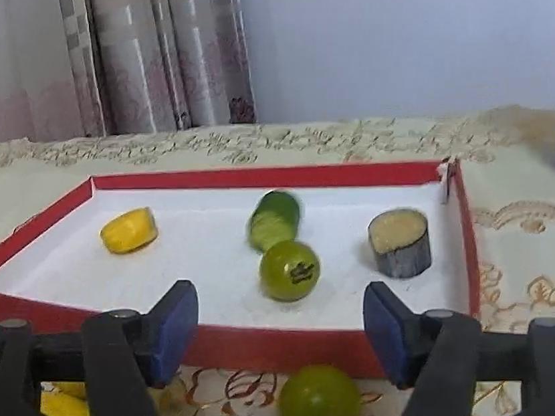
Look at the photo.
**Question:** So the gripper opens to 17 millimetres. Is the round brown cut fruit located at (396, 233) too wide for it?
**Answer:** yep

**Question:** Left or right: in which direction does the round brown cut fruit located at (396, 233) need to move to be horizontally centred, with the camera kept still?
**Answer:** left

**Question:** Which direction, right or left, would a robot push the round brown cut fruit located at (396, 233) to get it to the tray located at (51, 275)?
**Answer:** left

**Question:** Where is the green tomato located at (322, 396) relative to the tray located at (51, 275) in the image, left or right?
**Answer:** right

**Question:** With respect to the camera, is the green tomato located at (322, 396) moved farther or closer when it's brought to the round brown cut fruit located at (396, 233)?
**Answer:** farther

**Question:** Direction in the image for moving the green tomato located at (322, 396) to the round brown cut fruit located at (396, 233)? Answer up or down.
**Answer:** up

